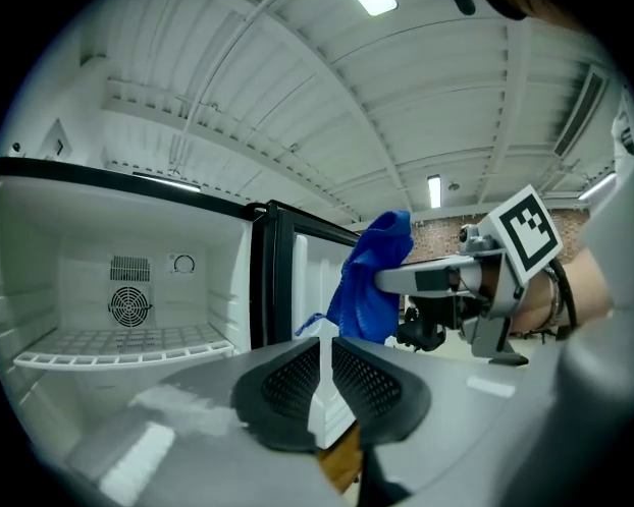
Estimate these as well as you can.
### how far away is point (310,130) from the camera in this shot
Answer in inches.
67 inches

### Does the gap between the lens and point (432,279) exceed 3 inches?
Yes

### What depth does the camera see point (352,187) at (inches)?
117 inches

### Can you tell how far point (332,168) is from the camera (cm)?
246 centimetres

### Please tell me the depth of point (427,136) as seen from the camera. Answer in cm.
149 centimetres

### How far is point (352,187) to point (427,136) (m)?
1.67 metres

